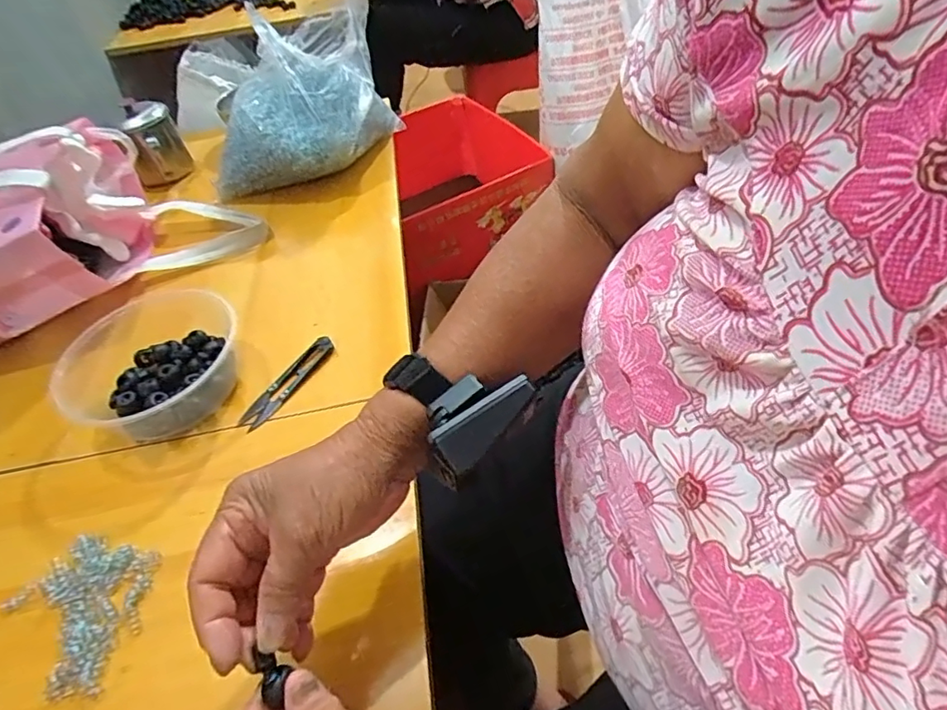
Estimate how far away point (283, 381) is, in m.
0.47
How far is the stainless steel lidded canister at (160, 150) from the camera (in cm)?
72.2
